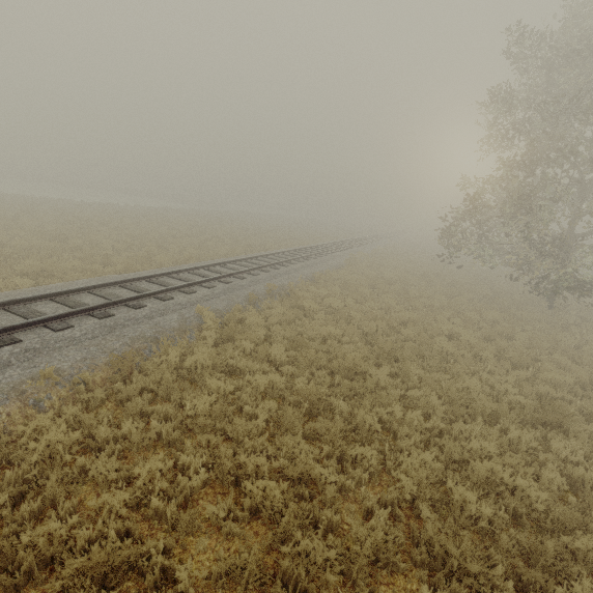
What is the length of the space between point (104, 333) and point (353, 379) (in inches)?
251

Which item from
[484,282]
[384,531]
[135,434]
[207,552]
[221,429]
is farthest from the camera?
[484,282]

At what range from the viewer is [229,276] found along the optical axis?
564 inches

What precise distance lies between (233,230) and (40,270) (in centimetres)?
1981

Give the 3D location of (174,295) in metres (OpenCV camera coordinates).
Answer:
(-4.08, -0.01, 11.21)

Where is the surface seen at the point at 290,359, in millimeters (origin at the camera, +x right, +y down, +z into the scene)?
(-153, 1728, 9113)

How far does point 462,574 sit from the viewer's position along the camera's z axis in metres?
4.14

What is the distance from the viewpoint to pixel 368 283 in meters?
18.2

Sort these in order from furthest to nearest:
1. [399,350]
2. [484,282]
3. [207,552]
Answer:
1. [484,282]
2. [399,350]
3. [207,552]

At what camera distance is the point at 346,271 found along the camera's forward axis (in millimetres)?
20180

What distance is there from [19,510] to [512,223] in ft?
63.5

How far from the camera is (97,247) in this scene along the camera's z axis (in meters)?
18.2

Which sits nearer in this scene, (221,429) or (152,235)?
(221,429)

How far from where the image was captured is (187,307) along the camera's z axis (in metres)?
10.8

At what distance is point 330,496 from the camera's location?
4.85 m

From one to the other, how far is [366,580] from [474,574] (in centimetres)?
168

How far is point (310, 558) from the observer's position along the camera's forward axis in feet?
12.4

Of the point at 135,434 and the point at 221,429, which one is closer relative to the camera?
the point at 135,434

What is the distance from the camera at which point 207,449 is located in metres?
5.56

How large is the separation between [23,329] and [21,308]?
1441 mm

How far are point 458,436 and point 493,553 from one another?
2.48 meters

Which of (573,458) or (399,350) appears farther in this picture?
(399,350)

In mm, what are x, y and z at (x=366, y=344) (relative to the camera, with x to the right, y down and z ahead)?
(2337, 1614, 11019)
